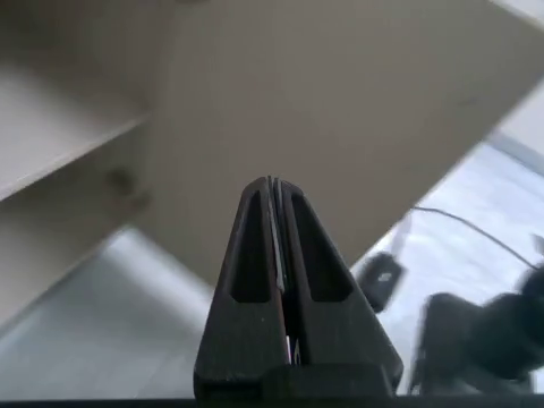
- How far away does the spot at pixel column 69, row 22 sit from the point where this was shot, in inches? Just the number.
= 20.7
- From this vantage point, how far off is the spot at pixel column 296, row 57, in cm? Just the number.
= 43.5
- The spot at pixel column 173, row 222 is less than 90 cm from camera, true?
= Yes.
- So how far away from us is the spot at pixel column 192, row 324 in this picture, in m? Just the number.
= 0.804
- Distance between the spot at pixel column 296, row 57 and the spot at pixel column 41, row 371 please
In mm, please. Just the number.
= 656
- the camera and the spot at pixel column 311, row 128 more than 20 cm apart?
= Yes.
